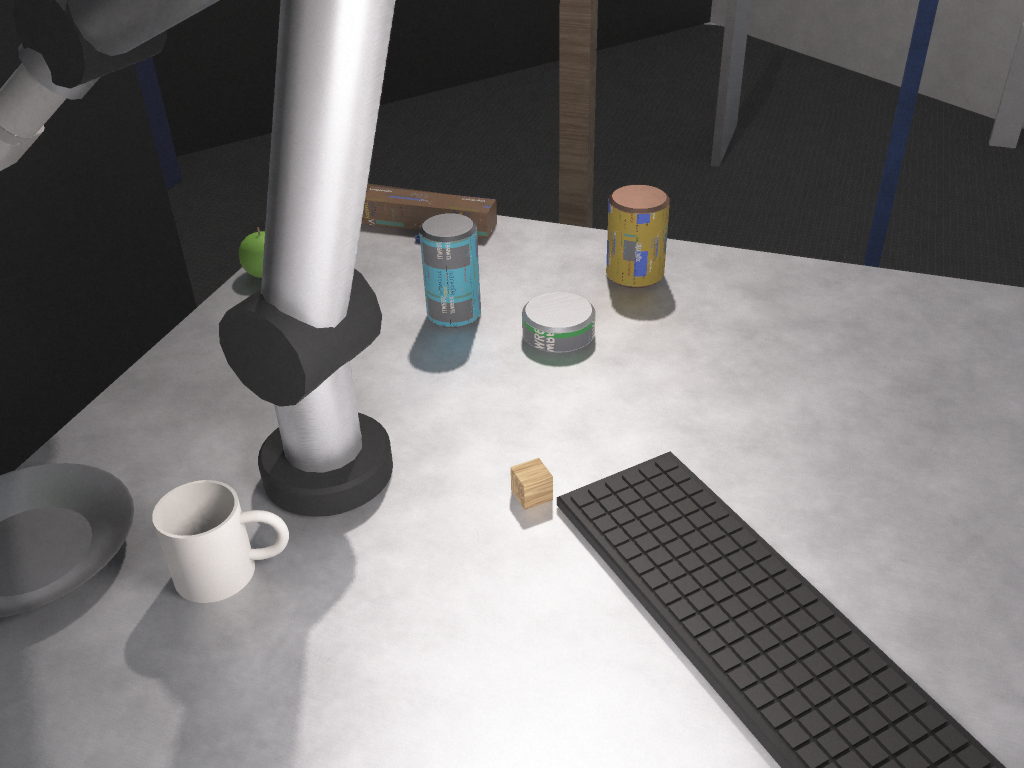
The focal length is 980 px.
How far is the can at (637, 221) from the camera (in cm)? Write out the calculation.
True size: about 12.5 cm
Edges: (636, 287), (639, 185)
Size in the image = sqrt((639 - 636)^2 + (287 - 185)^2) = 102 px
Depth = focal length * true size / size in the image = 980 * 12.5 / 102 = 120.1 cm
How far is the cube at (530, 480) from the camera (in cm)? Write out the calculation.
True size: about 4.1 cm
Edges: (524, 462), (538, 504)
Size in the image = sqrt((538 - 524)^2 + (504 - 462)^2) = 44 px
Depth = focal length * true size / size in the image = 980 * 4.1 / 44 = 91.3 cm
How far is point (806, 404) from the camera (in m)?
1.037
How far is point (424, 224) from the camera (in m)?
1.126
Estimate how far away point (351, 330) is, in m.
0.850
